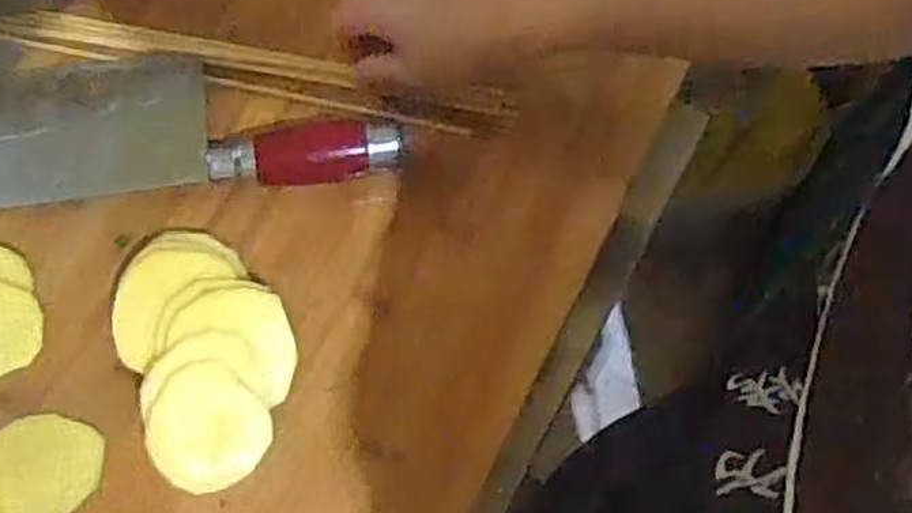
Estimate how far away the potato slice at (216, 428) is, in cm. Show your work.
Endpoints: (206, 361), (206, 495)
True span ~ 6.8 cm
Apparent span = 495 - 361 = 134 px
Focal length ~ 880 px
Distance from the camera = focal length * true span / apparent span = 880 * 6.8 / 134 = 44.7 cm
